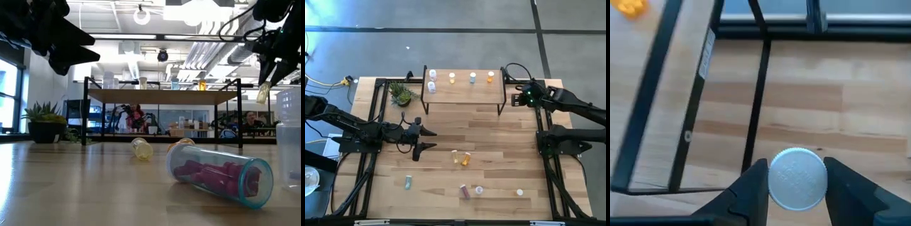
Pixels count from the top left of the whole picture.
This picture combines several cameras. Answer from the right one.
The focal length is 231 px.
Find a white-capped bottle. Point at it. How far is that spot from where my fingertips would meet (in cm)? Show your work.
Where the fingertips would meet: pixel (798, 167), depth ≈ 10.9 cm
White-capped bottle: pixel (797, 178), depth ≈ 9.8 cm
Ahead = object depth - fingertip depth = 9.8 - 10.9 = -1.1 cm
Right of the fingertips ≈ -0.1 cm
Down from the fingertips ≈ 0.3 cm
Total distance = √(ahead² + right² + down²) = √((-1.1)² + (-0.1)² + 0.3²) = 1.1 cm
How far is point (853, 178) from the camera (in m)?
0.08
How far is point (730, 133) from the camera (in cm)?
30.5
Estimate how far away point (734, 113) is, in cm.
31.2
